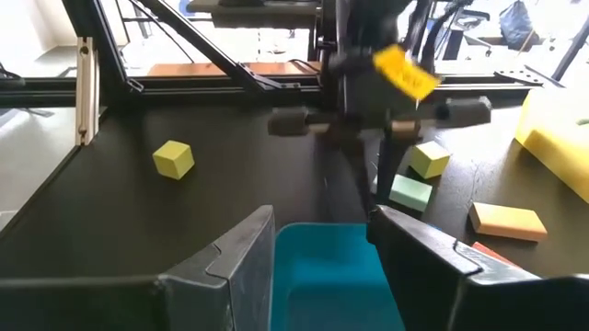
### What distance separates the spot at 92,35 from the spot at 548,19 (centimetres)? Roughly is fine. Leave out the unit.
386

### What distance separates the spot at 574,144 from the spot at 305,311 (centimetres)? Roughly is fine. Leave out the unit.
37

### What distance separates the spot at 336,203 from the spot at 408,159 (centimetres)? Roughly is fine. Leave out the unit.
13

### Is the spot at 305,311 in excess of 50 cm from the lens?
no

